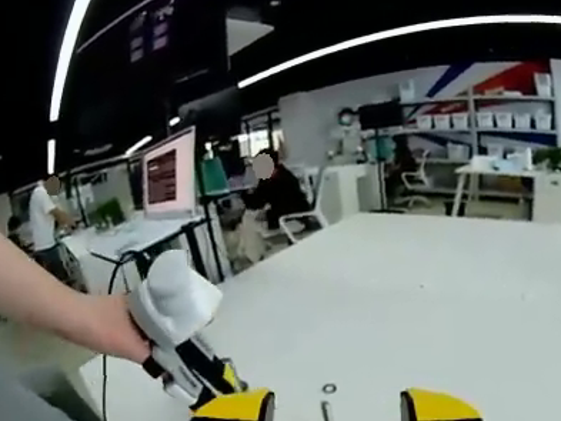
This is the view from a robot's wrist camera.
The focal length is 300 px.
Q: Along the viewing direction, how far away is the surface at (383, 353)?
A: About 391 millimeters.
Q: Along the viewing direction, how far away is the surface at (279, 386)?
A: About 369 millimeters.
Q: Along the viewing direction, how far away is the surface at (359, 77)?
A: About 5437 millimeters.
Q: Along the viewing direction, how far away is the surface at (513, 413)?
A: About 205 millimeters.
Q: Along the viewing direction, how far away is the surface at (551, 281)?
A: About 435 millimeters.
